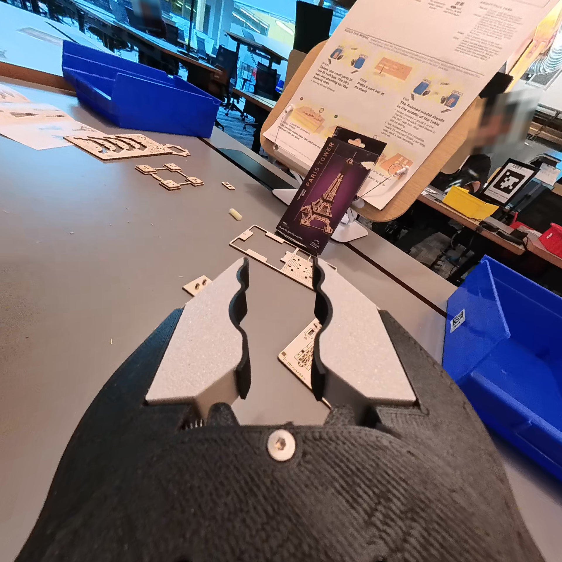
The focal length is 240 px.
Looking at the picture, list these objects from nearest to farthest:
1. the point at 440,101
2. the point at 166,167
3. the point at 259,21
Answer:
the point at 440,101
the point at 166,167
the point at 259,21

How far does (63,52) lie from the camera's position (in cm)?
52.8

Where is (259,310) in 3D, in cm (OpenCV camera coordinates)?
(-2.5, 3.4, 27.5)

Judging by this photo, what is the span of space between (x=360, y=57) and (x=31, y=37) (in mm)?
1090

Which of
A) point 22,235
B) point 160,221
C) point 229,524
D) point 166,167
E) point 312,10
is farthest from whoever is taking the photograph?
point 312,10

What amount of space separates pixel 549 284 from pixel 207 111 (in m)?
1.788

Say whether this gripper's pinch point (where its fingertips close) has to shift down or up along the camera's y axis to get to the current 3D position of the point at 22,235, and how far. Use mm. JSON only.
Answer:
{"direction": "up", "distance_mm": 31}

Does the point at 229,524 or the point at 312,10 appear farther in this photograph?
the point at 312,10

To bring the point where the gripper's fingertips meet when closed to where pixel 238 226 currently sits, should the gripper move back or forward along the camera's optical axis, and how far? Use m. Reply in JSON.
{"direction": "forward", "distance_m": 0.246}

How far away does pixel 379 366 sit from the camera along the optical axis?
0.070 m

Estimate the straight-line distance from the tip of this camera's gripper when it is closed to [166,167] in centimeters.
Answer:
43.1

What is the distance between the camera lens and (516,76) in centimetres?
420.8

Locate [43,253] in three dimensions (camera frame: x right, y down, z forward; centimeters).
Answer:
(-23.1, -2.7, 23.0)

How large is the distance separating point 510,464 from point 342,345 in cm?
31.6

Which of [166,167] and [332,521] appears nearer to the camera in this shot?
[332,521]

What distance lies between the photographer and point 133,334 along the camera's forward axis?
203mm

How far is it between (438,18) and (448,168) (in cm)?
110.7

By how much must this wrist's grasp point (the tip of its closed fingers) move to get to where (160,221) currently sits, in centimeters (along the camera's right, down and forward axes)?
(-17.0, -7.0, 18.0)

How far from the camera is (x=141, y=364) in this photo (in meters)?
0.071

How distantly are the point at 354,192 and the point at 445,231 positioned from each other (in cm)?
144.8

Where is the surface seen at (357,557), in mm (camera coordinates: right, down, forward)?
(12, 43, 37)

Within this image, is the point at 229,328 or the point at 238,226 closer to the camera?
the point at 229,328

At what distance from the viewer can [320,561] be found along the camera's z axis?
3.6 centimetres

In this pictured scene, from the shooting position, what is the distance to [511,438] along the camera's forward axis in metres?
0.246

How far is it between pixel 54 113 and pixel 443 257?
3.212 meters

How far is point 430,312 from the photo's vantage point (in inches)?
16.20

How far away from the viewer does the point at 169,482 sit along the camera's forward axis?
0.044 metres
